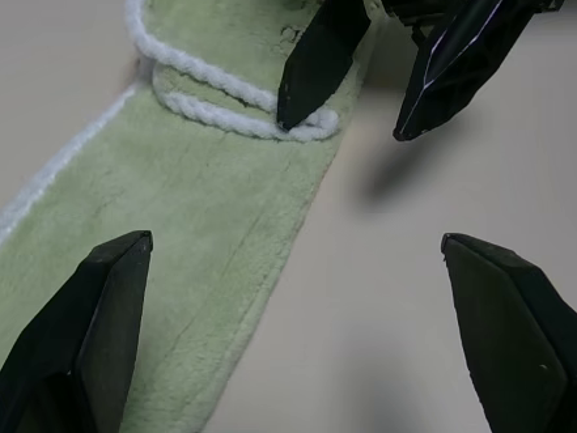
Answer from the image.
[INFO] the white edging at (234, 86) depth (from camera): 10.9 inches
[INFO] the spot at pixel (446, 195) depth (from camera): 10.0 inches
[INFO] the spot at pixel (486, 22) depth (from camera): 7.5 inches
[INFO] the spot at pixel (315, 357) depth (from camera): 7.9 inches
